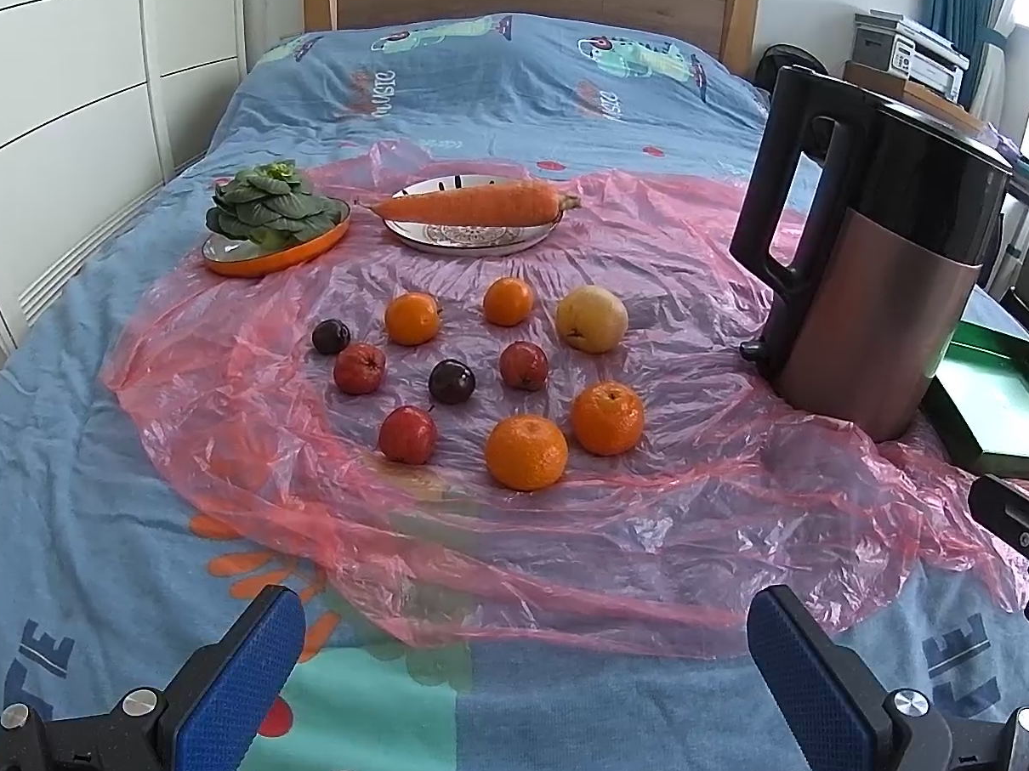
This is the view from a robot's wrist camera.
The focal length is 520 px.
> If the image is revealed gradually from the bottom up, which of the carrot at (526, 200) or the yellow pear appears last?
The carrot
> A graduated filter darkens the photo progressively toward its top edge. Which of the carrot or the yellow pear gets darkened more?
The carrot
